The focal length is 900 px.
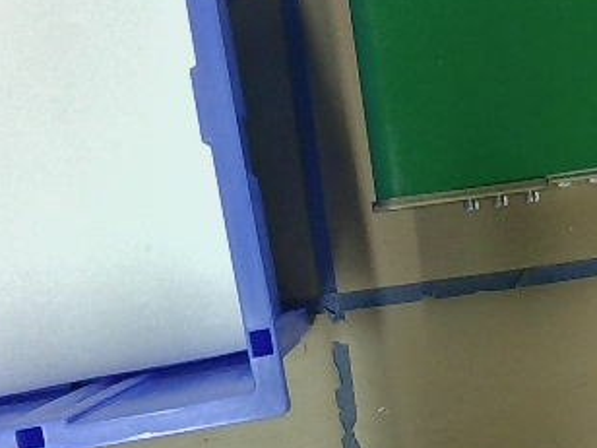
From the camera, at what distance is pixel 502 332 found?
0.476 metres

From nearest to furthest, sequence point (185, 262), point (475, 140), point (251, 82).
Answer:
point (475, 140) < point (185, 262) < point (251, 82)

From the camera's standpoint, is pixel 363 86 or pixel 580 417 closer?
pixel 363 86

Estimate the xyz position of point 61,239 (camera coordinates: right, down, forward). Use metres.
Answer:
(-0.117, 0.008, 0.461)

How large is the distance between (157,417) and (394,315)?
0.560 ft

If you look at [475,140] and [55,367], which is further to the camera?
[55,367]

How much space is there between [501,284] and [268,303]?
0.174 m

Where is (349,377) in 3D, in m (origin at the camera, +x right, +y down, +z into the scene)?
(0.028, 0.084, 0.485)

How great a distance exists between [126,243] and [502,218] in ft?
0.645

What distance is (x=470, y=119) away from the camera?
412mm

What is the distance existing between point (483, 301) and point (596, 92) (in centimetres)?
13.1

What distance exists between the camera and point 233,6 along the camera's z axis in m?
0.499

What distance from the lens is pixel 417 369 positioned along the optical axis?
1.577 ft

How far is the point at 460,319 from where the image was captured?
0.479 metres

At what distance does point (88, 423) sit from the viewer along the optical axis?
0.353 meters

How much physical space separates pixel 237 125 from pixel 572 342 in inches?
9.04

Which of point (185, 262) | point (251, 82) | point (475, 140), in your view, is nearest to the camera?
point (475, 140)

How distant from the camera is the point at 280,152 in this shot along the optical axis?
0.494m

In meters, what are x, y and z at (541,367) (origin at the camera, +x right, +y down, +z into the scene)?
(0.132, 0.078, 0.473)

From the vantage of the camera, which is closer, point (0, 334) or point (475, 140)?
point (475, 140)

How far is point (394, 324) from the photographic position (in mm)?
483

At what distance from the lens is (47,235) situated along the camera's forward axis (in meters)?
0.461

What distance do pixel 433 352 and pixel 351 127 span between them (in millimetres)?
130
